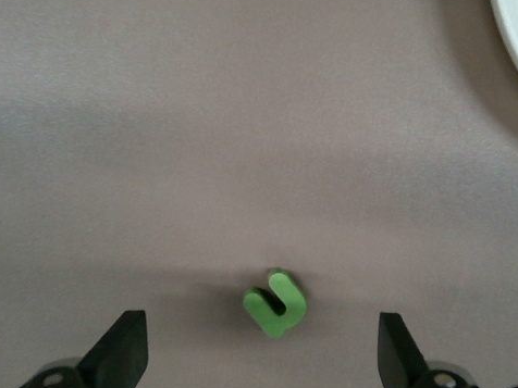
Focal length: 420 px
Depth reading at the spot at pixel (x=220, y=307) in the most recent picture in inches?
7.6 in.
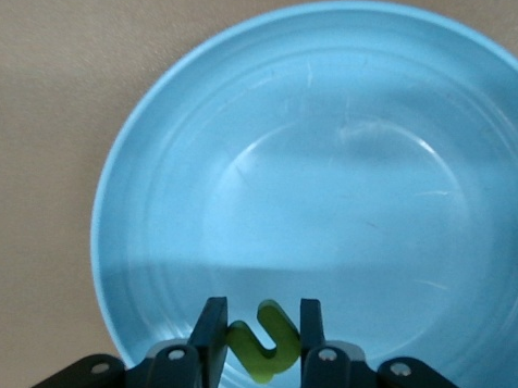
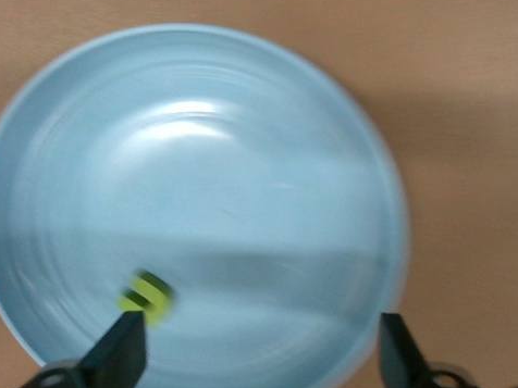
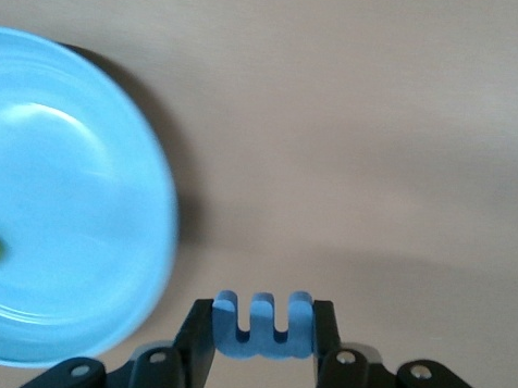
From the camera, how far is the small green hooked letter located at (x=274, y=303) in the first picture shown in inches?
7.6 in.
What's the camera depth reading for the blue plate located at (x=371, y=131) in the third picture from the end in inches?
6.8 in.
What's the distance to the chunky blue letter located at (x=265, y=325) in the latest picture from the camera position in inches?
5.9 in.
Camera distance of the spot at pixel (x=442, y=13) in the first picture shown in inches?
6.9 in.
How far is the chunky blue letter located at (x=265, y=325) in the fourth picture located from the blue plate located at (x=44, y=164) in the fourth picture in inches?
7.2 in.
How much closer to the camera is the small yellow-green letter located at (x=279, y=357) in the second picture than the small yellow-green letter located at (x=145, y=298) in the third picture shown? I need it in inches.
3.1 in.
